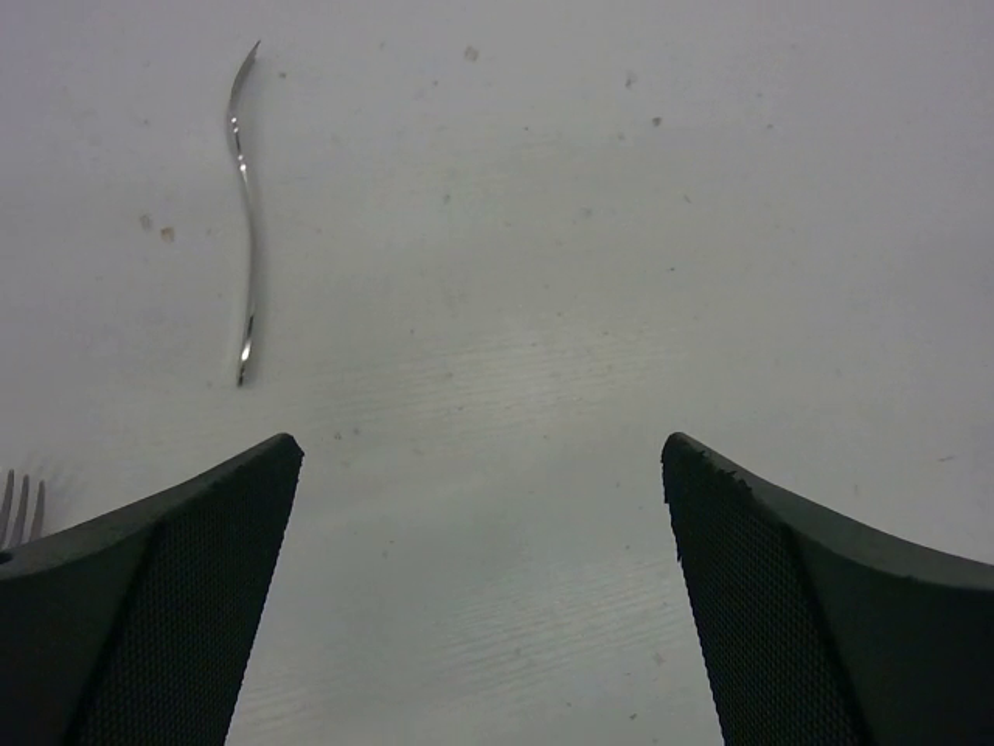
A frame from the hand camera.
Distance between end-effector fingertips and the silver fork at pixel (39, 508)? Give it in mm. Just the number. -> 223
